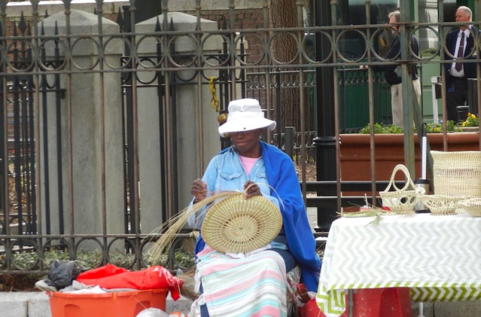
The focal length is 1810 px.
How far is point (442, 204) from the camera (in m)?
9.227
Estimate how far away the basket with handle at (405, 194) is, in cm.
931.2
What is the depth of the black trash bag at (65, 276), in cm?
1075.0
